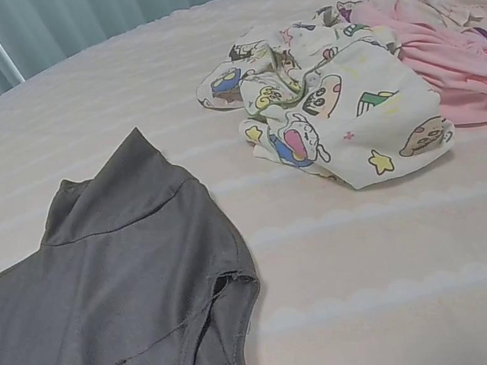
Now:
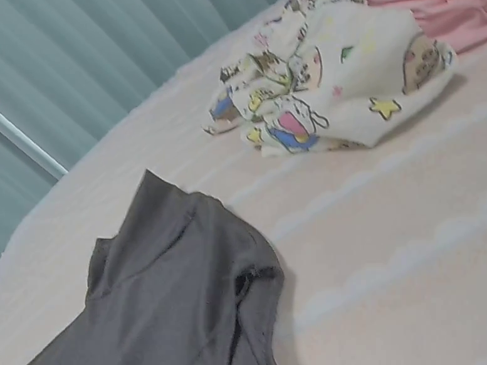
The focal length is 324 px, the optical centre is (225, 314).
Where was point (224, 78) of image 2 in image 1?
[234, 57]
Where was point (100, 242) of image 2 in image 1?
[66, 184]
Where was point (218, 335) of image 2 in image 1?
[189, 321]
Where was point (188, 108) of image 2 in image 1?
[181, 63]
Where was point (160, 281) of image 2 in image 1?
[131, 249]
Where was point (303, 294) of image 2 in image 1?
[270, 305]
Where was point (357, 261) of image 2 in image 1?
[321, 291]
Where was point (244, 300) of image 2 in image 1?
[220, 298]
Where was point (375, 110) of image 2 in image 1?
[372, 162]
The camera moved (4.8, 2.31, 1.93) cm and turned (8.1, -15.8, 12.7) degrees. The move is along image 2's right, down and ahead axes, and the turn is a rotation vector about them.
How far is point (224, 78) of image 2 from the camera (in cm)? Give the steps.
Same point in image 1: (234, 57)
Lens distortion: too large to triangulate
Depth ≈ 37.5 cm
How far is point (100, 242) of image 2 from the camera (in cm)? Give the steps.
Same point in image 1: (66, 184)
Lens distortion: too large to triangulate
Depth ≈ 38.1 cm
